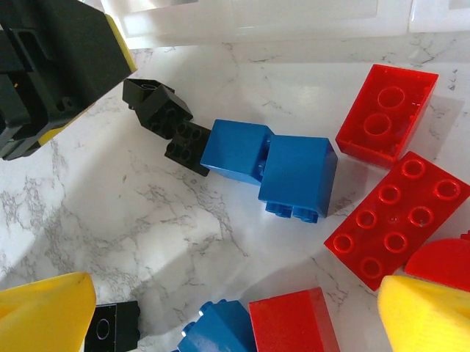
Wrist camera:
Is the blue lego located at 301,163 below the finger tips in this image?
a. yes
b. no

b.

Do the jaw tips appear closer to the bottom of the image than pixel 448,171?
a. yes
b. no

a.

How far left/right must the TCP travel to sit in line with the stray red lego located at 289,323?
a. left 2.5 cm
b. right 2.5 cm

b.

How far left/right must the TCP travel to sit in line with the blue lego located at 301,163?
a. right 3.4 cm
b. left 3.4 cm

a.

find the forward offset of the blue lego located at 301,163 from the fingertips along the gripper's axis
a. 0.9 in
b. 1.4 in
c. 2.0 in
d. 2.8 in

d.

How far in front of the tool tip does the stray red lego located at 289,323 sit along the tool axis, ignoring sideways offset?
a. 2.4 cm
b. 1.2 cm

a.

